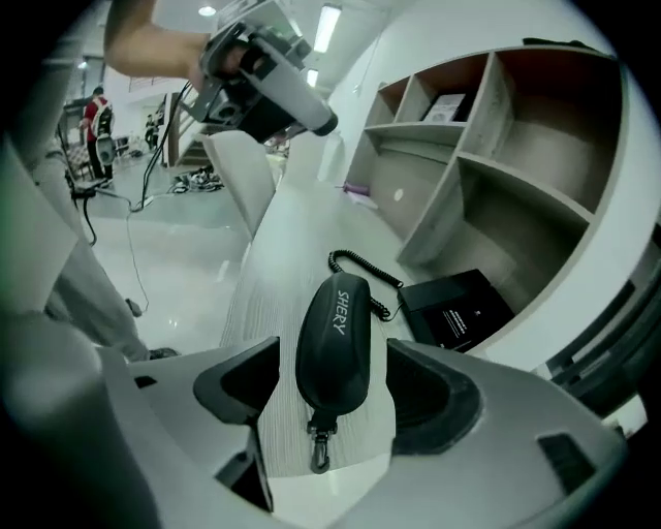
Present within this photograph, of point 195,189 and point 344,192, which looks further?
point 195,189

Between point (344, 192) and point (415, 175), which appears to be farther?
point (344, 192)

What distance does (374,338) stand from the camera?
0.641 ft

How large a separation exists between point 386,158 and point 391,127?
0.235m

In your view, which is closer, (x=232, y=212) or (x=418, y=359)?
(x=418, y=359)

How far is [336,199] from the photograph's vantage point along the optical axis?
62.6 centimetres

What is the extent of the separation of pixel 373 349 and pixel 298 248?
216 mm

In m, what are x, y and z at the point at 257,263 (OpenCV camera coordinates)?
(-0.118, -0.002, 0.234)

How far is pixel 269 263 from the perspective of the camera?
0.242m

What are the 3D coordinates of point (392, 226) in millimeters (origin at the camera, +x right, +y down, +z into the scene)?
(237, -149, 578)

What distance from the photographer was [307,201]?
1.672ft

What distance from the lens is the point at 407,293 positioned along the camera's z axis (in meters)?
0.242

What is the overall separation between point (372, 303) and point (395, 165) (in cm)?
64.1

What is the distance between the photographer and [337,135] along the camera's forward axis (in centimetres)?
116.8

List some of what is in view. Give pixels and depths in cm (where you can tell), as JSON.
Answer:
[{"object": "glasses case", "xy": [334, 320]}, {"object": "bench", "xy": [280, 258], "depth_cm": 25.9}]

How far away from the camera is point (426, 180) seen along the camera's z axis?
1.415 feet

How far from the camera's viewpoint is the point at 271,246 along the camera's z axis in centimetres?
27.7

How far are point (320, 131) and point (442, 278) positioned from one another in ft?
0.960
